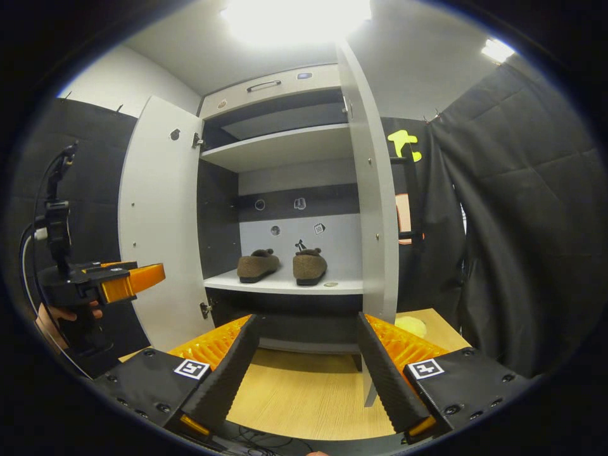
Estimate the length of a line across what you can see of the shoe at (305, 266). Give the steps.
Actual size ≈ 8.4 cm
Edge pixels: (293, 268), (326, 265)
Size in pixels = √((326 - 293)² + (268 - 265)²) = 33 px
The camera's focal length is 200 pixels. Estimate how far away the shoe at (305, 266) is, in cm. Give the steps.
Distance from the camera = focal length · actual size / size in pixels = 200 · 8.4 / 33 = 50.9 cm
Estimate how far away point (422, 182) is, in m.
1.05
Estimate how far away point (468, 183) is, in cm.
79.6
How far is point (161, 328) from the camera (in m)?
0.32
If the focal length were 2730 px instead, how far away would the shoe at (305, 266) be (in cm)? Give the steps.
Distance from the camera = focal length · actual size / size in pixels = 2730 · 8.4 / 33 = 694.9 cm
